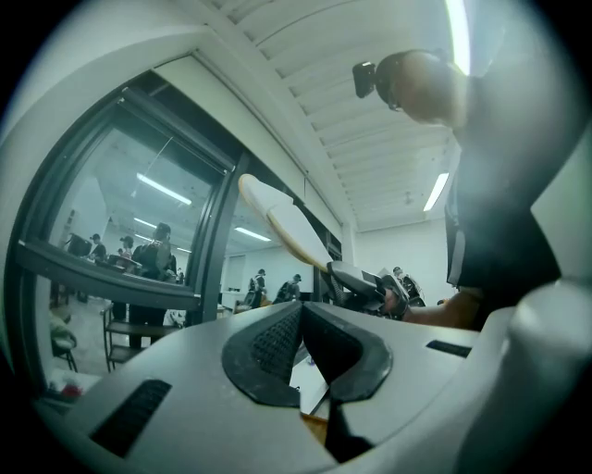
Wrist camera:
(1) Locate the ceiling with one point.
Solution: x=351, y=139
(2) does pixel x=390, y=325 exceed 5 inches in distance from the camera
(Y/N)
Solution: N.
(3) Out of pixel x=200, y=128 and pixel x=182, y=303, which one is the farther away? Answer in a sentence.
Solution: Pixel x=200, y=128 is the farther one.
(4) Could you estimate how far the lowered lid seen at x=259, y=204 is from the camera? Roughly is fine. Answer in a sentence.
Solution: This photo doesn't show any lowered lid.
